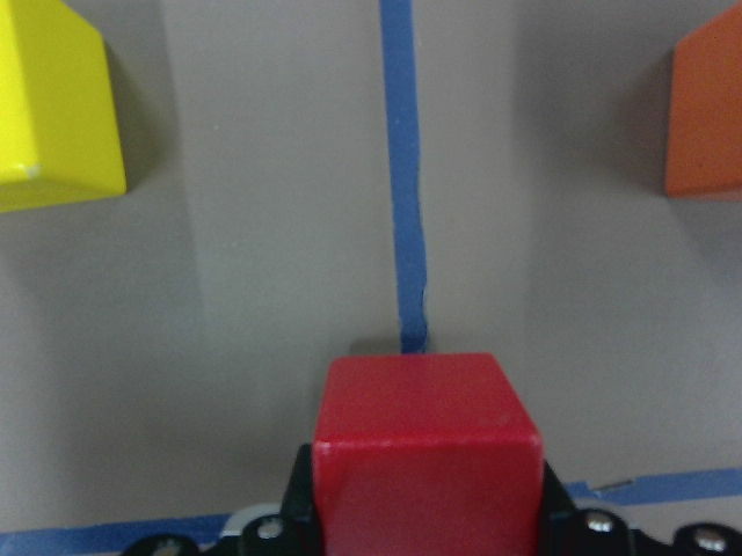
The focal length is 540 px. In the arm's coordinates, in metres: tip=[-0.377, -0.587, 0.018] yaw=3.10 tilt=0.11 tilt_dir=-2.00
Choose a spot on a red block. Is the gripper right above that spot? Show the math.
Red block: pixel (429, 452)
Spot straight below the gripper: (415, 472)
Gap right in the picture ≈ -0.002 m
Gap up in the picture ≈ 0.021 m
Picture right, in the arm's axes = (cos(yaw), sin(yaw)) = (cos(3.10), sin(3.10)) = (-0.999, 0.042)
Picture up, in the arm's axes = (-sin(yaw), cos(yaw)) = (-0.042, -0.999)
Move = gap right * picture right + gap up * picture up = -0.002 * (-0.999, 0.042) + 0.021 * (-0.042, -0.999) = (0.001, -0.021) m
Goal = tip + move = (-0.377, -0.587) + (0.001, -0.021) = (-0.376, -0.608) m
Length of the move = sqrt(0.001^2 + (-0.021)^2) = 0.021 m
Lined up (within 0.02 m)? 0.021 >= 0.02, so no
